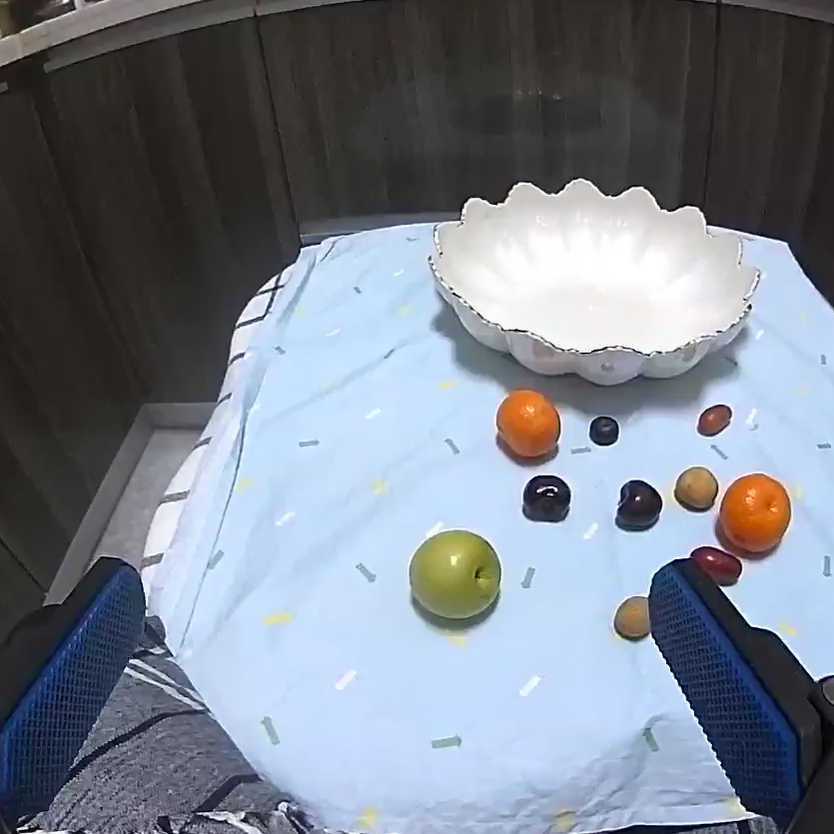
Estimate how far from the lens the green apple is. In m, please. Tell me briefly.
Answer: Somewhere near 0.303 metres.
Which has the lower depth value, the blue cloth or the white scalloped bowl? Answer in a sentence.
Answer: That's the blue cloth.
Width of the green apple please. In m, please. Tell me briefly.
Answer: About 0.048 metres, judging by the image.
